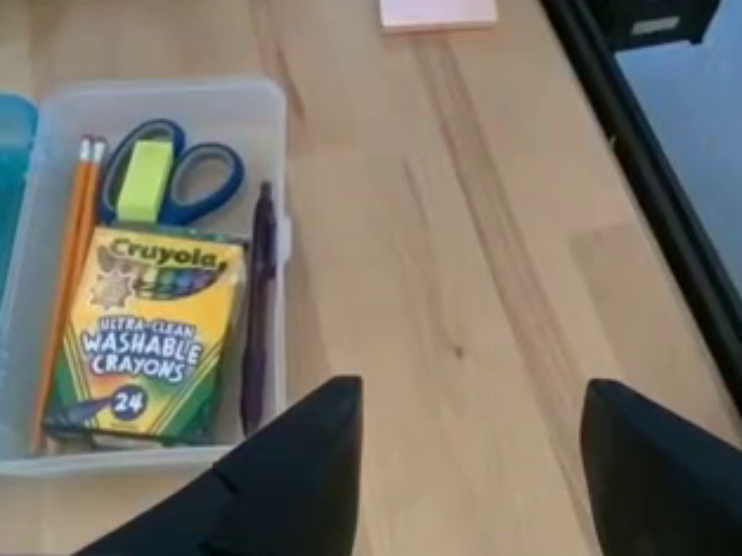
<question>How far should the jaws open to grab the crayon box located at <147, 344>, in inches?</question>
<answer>3.0 in</answer>
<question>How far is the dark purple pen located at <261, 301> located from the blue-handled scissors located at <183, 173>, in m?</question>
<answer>0.097 m</answer>
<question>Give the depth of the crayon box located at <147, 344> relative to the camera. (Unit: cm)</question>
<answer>34.5 cm</answer>
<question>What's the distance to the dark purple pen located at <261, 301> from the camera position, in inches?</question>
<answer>15.0 in</answer>
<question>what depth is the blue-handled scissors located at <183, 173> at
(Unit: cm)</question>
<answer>42.5 cm</answer>
